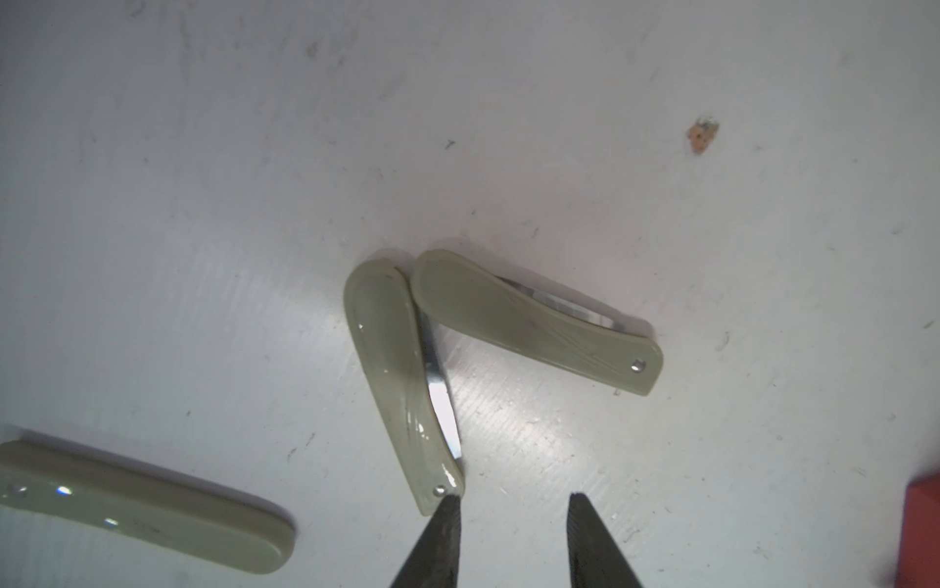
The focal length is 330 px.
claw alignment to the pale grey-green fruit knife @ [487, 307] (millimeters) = right by 0, up by 36
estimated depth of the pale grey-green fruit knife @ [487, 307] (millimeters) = 114
